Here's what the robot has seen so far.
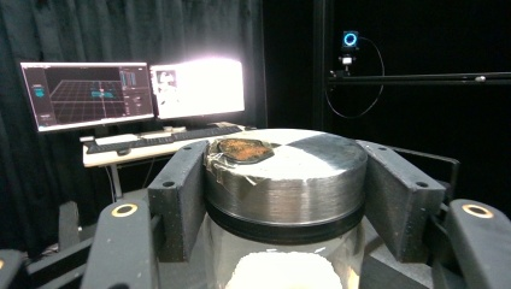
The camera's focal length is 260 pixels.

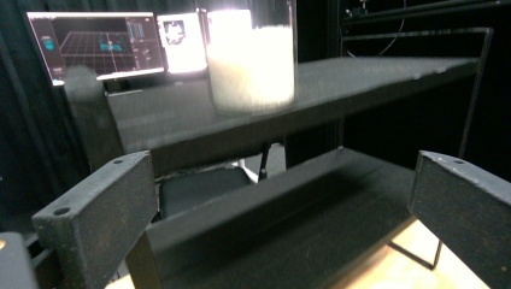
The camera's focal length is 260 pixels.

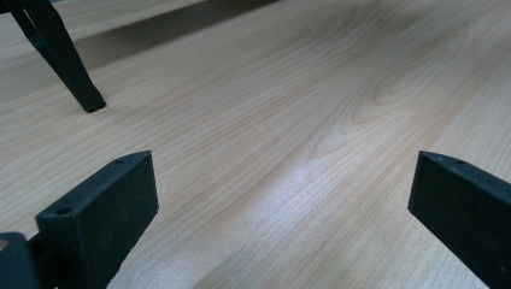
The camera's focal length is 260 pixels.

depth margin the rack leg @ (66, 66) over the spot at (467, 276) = 0.04 metres.
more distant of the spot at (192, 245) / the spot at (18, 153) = The spot at (18, 153).
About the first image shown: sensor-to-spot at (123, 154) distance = 1.26 metres.
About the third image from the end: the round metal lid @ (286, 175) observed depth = 0.07 metres.
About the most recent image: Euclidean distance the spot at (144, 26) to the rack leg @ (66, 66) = 0.11 metres.
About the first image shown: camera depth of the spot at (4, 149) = 1.44 metres.
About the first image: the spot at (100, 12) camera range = 1.50 metres.
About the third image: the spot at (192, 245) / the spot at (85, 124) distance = 0.09 metres.
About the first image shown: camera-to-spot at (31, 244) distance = 1.59 metres.
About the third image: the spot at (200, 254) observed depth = 0.09 metres.
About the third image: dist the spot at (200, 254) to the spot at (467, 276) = 0.08 metres.
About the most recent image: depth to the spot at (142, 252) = 0.09 metres.
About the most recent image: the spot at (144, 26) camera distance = 0.21 metres.
